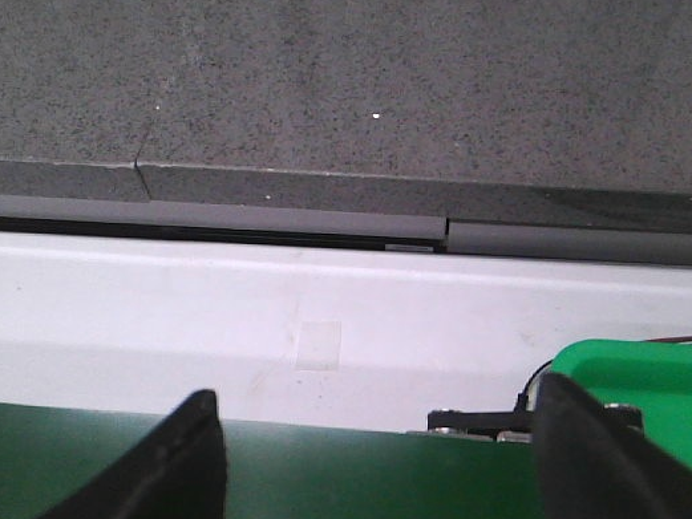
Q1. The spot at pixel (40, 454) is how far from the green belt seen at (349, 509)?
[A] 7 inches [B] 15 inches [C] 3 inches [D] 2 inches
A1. [A] 7 inches

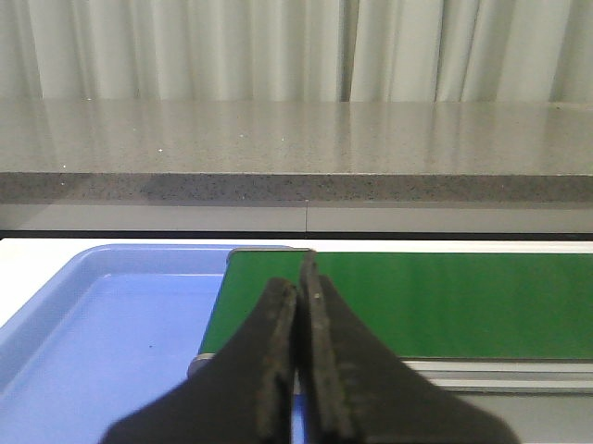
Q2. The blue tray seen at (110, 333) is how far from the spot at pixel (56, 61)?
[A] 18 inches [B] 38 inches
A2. [B] 38 inches

